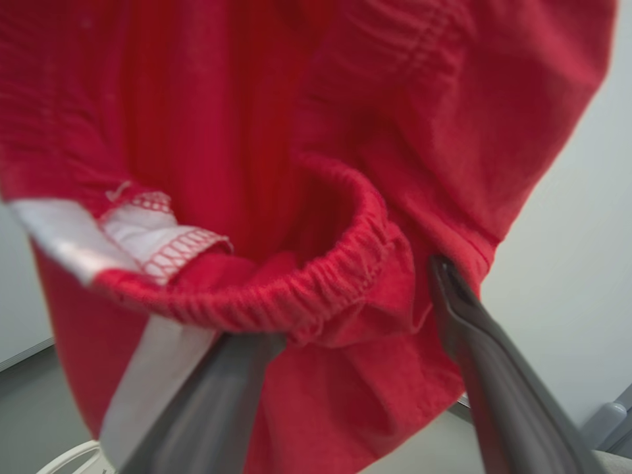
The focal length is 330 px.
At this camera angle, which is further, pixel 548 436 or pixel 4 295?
pixel 4 295

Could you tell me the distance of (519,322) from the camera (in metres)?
0.548

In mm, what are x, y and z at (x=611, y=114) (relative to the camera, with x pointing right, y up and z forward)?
(409, 171, 393)

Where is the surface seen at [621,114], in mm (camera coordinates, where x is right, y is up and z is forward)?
(420, 169, 388)

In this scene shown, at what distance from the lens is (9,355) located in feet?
1.820

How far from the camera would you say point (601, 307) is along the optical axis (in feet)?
1.556

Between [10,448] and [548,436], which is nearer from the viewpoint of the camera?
[548,436]

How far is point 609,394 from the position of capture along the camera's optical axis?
1.655ft

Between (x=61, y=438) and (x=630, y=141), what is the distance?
0.970 m

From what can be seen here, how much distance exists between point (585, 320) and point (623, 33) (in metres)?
0.432

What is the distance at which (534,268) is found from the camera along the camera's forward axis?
50.8cm

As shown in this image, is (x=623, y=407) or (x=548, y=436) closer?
(x=548, y=436)

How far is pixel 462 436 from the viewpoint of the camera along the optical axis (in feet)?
2.153

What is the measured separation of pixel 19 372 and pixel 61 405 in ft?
0.378

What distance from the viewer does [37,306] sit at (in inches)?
22.19

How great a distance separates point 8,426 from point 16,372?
112 millimetres

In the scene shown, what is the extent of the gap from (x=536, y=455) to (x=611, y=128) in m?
0.549

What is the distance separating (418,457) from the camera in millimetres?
602

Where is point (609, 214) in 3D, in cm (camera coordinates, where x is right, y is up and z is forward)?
(44.2, 3.3, 43.2)

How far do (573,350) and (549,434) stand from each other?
64.4 cm

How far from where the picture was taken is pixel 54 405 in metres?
0.579
